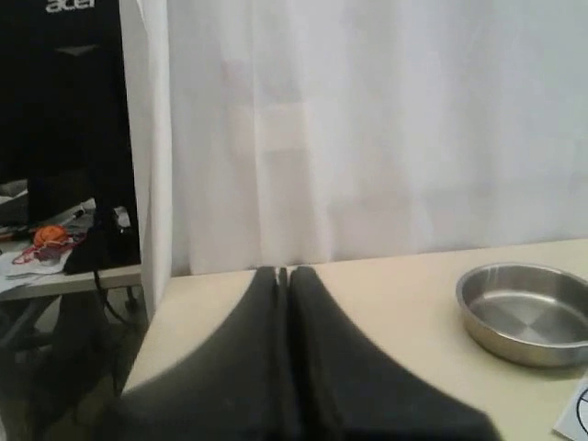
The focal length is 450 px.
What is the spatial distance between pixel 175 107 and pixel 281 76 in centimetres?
16.4

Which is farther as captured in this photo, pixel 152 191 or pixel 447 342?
pixel 152 191

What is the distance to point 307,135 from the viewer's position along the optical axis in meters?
0.70

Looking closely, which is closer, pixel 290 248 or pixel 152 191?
pixel 152 191

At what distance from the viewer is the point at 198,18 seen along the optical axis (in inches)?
24.81

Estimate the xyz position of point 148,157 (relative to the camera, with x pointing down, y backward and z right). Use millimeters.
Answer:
(-64, -680, -216)

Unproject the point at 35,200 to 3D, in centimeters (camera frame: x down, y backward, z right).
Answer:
(0.2, -113.6, -63.9)

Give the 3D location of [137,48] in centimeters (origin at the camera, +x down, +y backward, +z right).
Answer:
(-20.9, -62.7, -21.3)

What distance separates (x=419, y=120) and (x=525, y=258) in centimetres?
28.7

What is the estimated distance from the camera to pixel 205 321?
66.3 centimetres

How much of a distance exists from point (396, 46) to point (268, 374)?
66.7cm

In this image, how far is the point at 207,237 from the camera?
0.76 m

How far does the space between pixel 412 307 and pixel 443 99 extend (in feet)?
1.04

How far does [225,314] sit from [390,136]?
0.37 meters

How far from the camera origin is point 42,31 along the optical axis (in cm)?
79.7

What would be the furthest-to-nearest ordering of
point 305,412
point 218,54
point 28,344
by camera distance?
point 28,344 > point 218,54 > point 305,412

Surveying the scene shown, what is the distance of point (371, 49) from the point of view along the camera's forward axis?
2.177 ft

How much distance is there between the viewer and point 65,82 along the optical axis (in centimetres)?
78.4

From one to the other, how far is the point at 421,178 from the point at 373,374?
2.315 feet

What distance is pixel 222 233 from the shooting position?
0.76m

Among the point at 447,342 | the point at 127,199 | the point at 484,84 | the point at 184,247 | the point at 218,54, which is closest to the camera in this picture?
the point at 447,342

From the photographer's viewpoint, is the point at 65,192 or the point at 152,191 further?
the point at 65,192

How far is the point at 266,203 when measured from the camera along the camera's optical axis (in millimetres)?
736
